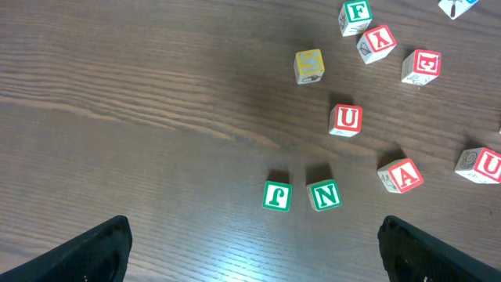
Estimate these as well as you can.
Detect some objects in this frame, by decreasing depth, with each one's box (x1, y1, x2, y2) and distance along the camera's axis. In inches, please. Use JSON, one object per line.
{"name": "green letter block", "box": [338, 0, 373, 36], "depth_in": 12.5}
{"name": "yellow letter block", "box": [294, 49, 325, 85], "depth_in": 12.2}
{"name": "red letter block", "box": [357, 25, 397, 64], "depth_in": 12.2}
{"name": "red letter block", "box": [401, 50, 442, 85], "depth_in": 11.8}
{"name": "red letter block", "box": [329, 104, 363, 137], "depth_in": 11.6}
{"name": "green letter block", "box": [262, 181, 292, 212], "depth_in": 11.3}
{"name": "green letter block", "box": [307, 179, 342, 212], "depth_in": 11.1}
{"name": "red letter block", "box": [377, 158, 424, 193], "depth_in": 11.1}
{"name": "red letter block", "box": [455, 147, 501, 184], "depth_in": 10.9}

